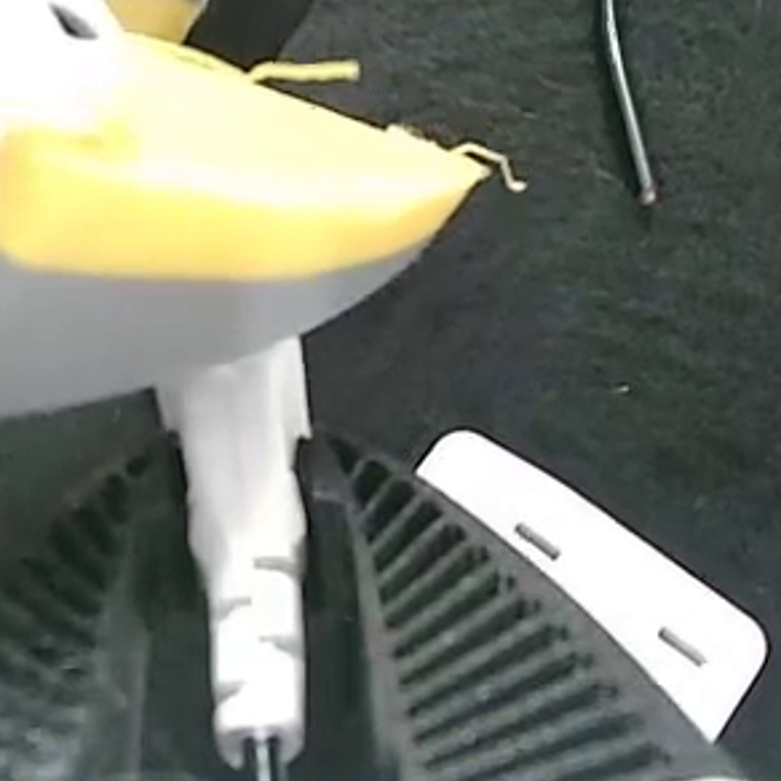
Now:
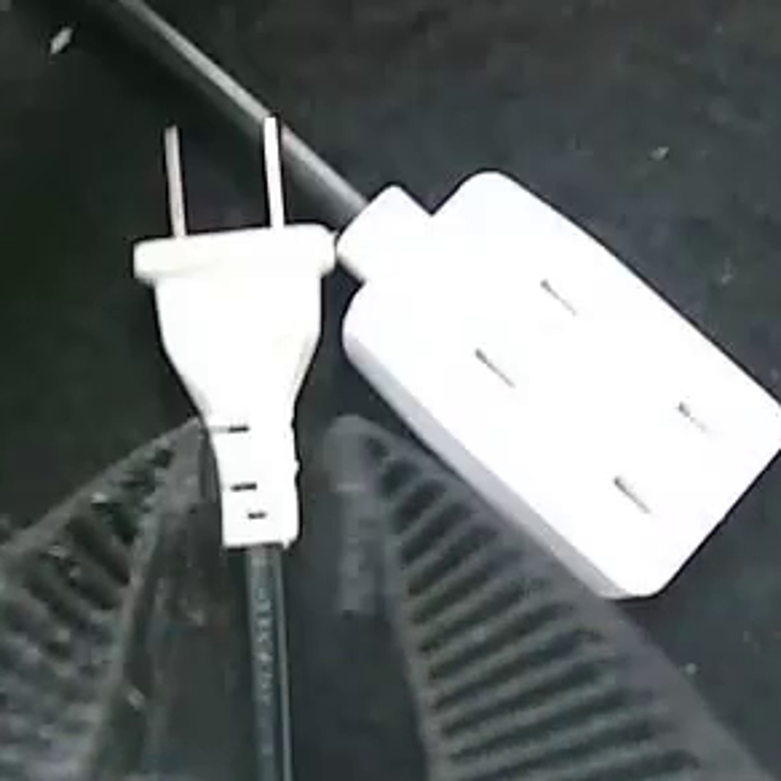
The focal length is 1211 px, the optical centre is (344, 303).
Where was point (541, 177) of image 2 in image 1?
[512, 425]
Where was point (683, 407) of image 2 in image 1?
[664, 634]
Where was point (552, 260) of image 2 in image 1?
[526, 505]
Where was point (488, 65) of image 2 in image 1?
[455, 327]
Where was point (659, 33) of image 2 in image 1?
[607, 283]
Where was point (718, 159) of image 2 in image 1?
[676, 391]
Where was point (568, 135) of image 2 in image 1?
[535, 382]
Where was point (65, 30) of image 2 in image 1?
hidden
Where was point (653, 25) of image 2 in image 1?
[601, 276]
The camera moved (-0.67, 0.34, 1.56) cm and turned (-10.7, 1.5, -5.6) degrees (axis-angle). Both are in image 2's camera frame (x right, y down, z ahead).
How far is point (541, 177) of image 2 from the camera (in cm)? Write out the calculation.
Match in image 1: (512, 425)
Lens distortion: small
Without the rotation = (512, 425) rotated by (10.7, -1.5, 5.6) degrees = (478, 213)
Disparity in x = 478 - 541 = -63 px
Pixels from centre = 478 - 344 = 134 px
Depth = (focal length × move right - pixels from centre × move ahead) / disparity = (1211 × (-0.67) - 134 × 1.56) / (-63) = (-811.37 - 209.04) / (-63) = -1020.41 / (-63) = 16.2 cm
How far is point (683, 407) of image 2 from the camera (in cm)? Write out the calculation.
Match in image 1: (664, 634)
Lens distortion: small
Without the rotation = (664, 634) rotated by (10.7, -1.5, 5.6) degrees = (598, 426)
Disparity in x = 598 - 683 = -85 px
Pixels from centre = 598 - 344 = 254 px
Depth = (focal length × move right - pixels from centre × move ahead) / disparity = (1211 × (-0.67) - 254 × 1.56) / (-85) = (-811.37 - 396.24) / (-85) = -1207.61 / (-85) = 14.2 cm
